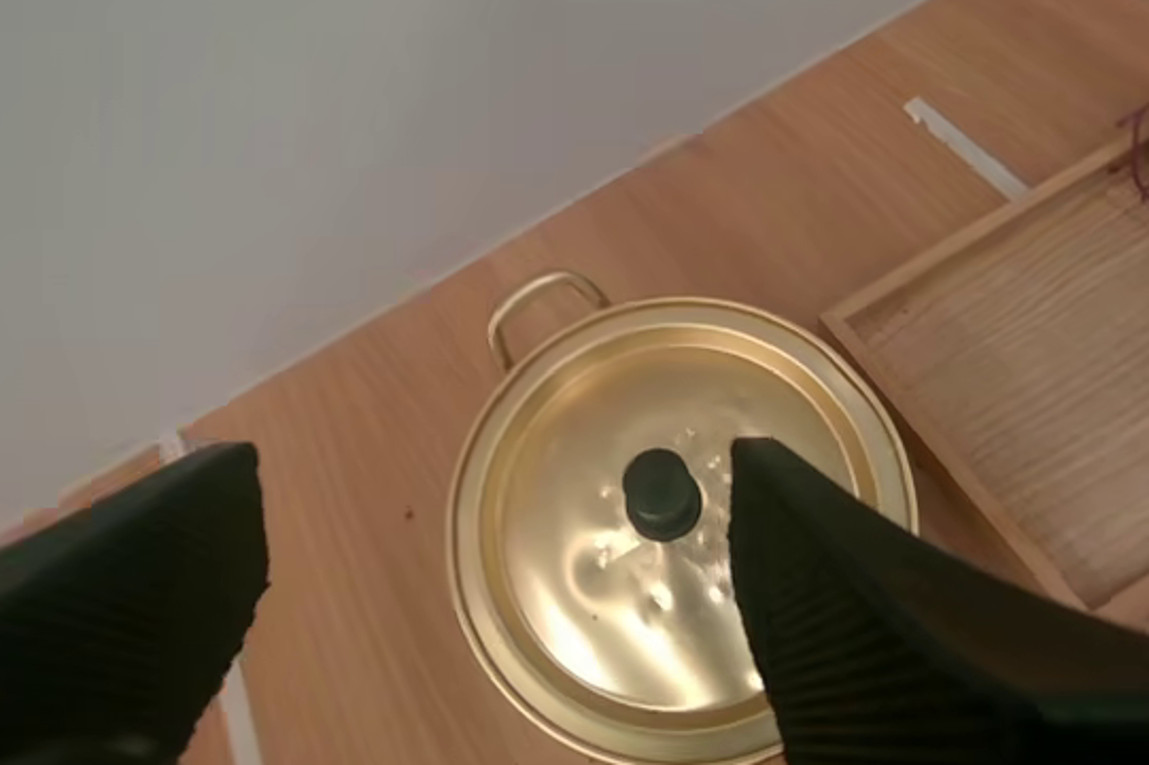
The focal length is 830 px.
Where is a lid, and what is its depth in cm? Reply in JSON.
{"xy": [589, 557], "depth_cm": 29.6}
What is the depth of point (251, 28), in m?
0.313
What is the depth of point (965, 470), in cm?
33.2
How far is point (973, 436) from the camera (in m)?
0.352
